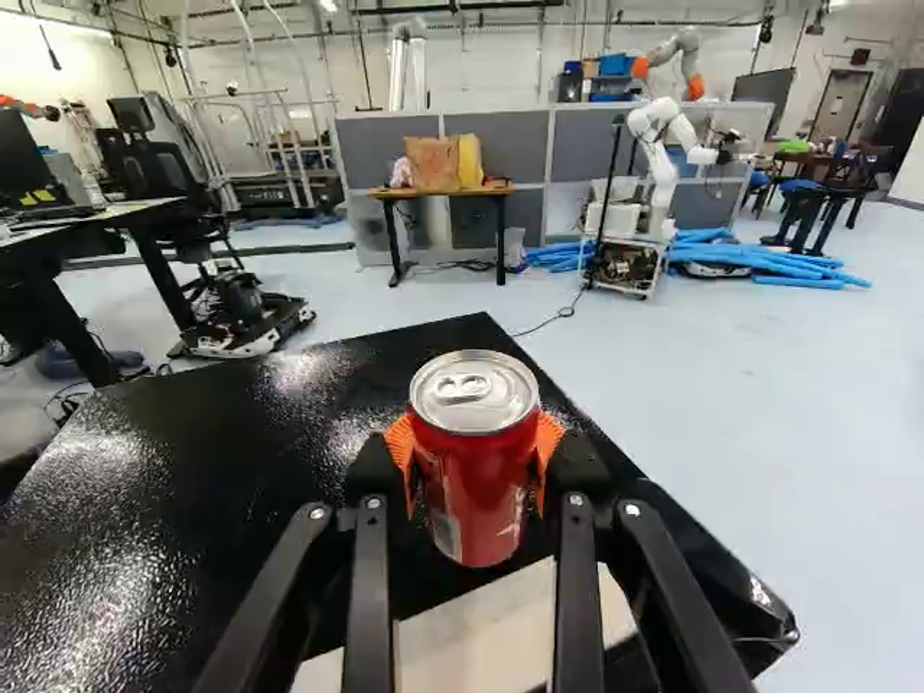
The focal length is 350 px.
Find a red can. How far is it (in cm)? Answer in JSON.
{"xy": [472, 407], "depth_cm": 13.7}
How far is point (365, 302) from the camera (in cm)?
256.1
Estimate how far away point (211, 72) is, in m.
5.587
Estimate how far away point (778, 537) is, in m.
1.014
